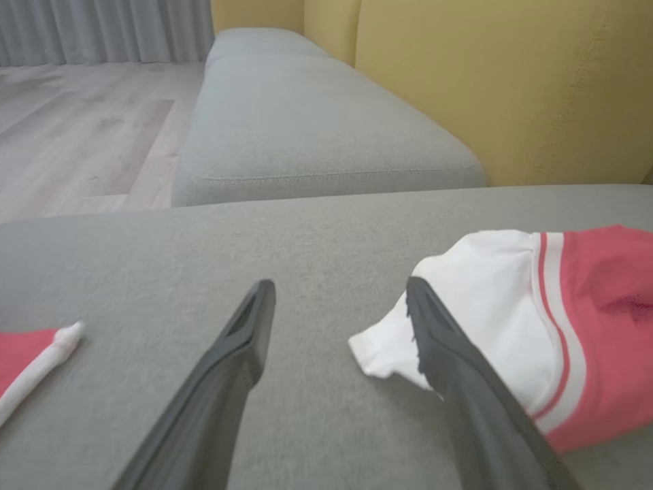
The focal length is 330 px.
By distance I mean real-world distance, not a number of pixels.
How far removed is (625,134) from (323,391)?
0.681 metres

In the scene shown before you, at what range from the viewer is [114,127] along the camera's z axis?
1650 mm

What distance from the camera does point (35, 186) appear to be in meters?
1.150

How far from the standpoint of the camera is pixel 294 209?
0.363m

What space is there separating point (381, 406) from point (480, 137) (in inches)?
26.17

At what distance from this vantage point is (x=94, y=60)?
301.7cm

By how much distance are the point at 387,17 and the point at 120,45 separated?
116.96 inches

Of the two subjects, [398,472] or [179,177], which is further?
[179,177]

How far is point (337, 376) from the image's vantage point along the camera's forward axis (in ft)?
0.630

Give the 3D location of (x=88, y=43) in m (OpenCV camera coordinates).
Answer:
(-2.070, -1.760, 2.937)

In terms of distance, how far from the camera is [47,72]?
266.0 cm

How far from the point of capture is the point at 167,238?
309 mm

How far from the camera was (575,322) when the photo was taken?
16.8 cm

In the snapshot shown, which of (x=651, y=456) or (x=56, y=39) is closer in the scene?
(x=651, y=456)

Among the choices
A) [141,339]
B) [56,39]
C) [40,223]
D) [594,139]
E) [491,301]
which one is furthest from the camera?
[56,39]

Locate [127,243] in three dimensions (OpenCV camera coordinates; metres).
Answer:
(-0.178, -0.001, 0.301)

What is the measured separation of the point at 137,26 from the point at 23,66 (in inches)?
40.37

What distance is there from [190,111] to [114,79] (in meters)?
1.089

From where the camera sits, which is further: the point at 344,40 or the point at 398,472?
the point at 344,40

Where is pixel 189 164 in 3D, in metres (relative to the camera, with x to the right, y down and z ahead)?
(-0.219, -0.129, 0.545)

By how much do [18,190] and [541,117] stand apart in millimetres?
1522

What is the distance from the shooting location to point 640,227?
34.8 cm

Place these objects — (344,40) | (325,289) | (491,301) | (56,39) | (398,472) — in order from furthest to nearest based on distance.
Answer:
(56,39) > (344,40) > (325,289) > (491,301) > (398,472)
